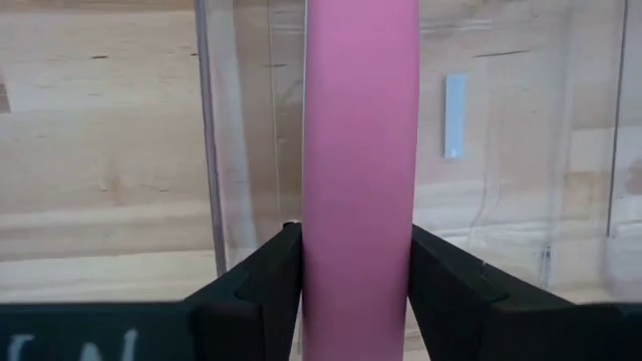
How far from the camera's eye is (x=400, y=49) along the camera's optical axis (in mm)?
86

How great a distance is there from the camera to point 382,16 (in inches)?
3.36

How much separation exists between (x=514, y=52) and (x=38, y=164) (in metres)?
0.231

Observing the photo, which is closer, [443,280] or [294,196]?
[443,280]

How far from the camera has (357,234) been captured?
0.286ft

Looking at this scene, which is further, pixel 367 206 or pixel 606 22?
pixel 606 22

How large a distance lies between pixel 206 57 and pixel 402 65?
0.325 ft

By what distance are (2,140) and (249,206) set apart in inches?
4.45

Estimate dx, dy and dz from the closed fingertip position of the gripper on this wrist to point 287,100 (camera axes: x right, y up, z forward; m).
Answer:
(-0.027, 0.058, 0.042)

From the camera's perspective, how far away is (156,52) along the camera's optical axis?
0.473ft

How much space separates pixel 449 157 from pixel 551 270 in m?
0.089

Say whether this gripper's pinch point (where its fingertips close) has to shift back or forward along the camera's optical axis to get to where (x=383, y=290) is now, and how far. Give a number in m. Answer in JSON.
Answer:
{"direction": "back", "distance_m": 0.020}

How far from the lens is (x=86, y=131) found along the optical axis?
14.7cm

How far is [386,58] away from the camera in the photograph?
0.281 feet

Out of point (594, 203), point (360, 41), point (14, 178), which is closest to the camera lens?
point (360, 41)

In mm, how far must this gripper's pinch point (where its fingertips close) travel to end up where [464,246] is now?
91

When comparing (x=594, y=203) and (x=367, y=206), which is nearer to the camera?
(x=367, y=206)

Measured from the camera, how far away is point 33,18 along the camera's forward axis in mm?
138

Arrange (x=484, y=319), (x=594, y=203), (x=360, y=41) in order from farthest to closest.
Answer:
(x=594, y=203) > (x=360, y=41) > (x=484, y=319)

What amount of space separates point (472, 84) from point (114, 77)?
0.550 ft

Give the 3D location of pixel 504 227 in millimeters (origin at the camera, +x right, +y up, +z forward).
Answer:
(96, -23, 172)

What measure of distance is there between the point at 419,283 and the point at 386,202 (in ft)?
0.078

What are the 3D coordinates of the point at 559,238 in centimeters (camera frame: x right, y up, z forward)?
(12.9, -3.0, 17.6)

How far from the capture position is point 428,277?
82mm

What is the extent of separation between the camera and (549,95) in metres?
0.163

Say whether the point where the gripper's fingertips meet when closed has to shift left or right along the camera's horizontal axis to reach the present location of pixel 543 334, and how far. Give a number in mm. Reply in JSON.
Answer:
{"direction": "right", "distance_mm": 21}

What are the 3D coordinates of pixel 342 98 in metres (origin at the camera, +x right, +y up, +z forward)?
(0.005, 0.022, 0.086)
